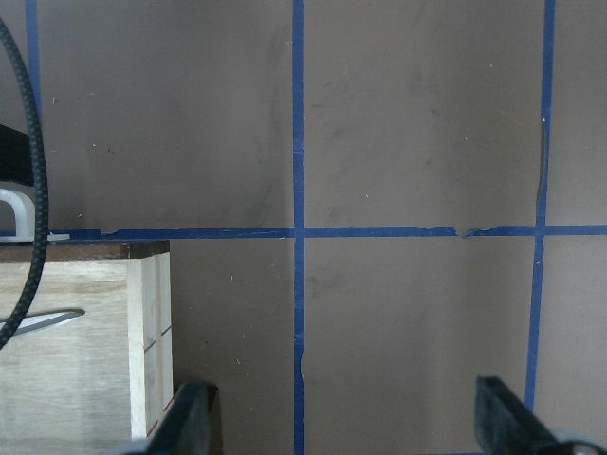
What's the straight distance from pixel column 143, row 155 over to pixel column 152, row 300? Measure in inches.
7.0
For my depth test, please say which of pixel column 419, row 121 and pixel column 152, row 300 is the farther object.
pixel column 419, row 121
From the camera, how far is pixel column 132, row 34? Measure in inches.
15.5
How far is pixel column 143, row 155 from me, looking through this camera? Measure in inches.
16.0
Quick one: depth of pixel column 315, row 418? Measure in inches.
17.5
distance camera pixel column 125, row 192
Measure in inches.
16.2
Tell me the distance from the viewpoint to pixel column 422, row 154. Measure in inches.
16.4
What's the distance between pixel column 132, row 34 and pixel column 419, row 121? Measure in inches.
10.8
